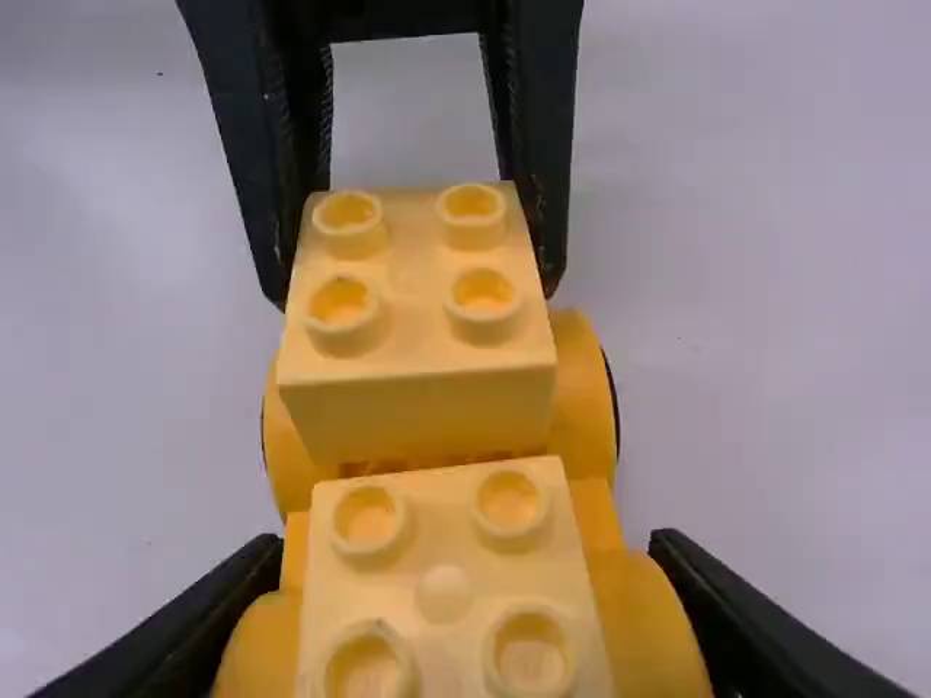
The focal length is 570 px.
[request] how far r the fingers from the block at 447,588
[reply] I'd put it at 3.3 centimeters.
